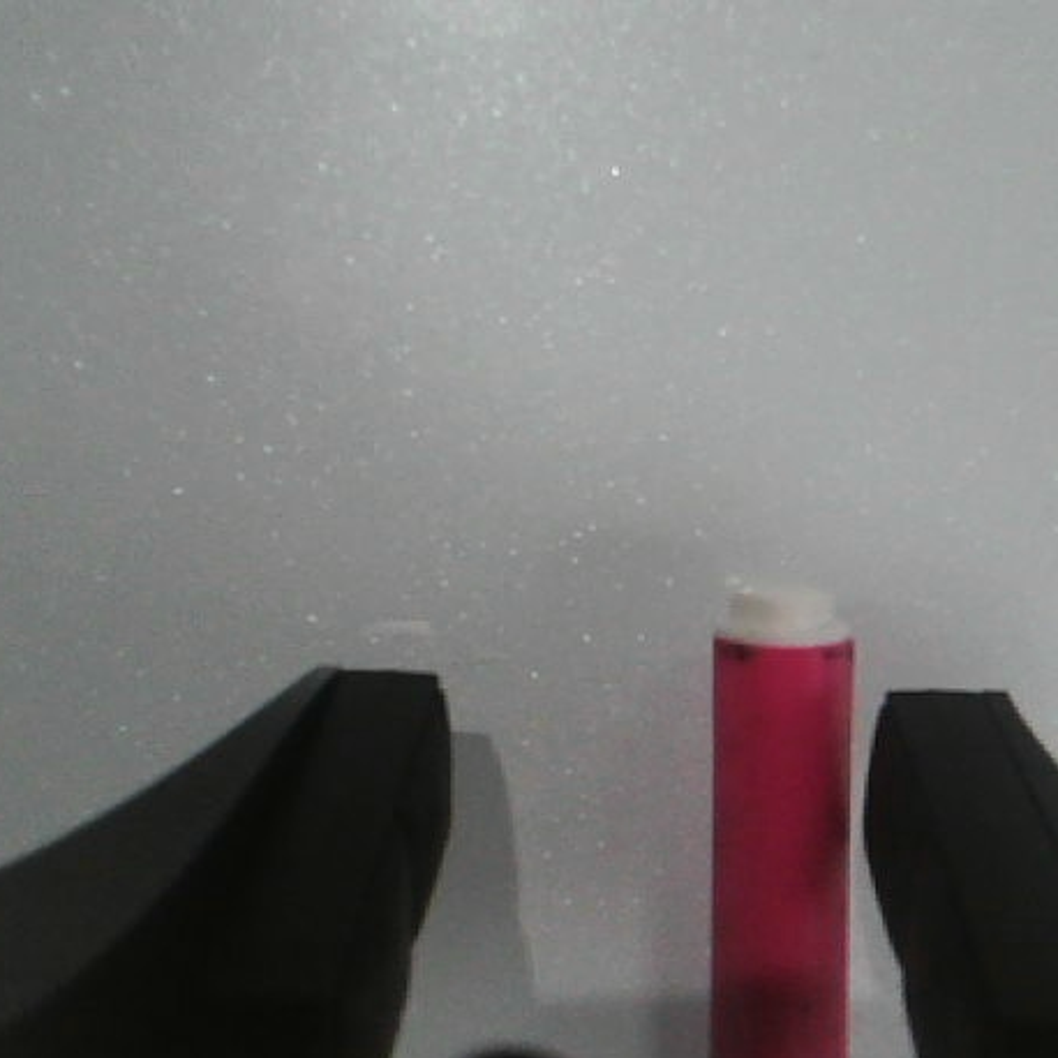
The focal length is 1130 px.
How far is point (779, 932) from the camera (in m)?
0.123
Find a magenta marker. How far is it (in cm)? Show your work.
Location: (786, 657)
Endpoints: (715, 847), (846, 848)
Size in the image = √((846 − 715)² + (848 − 847)²) = 131 px
Actual size ≈ 1.4 cm
Distance from the camera = focal length × actual size ÷ size in the image = 1130 × 1.4 ÷ 131 = 12.1 cm
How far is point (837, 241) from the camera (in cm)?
13.5
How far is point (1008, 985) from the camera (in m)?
0.074
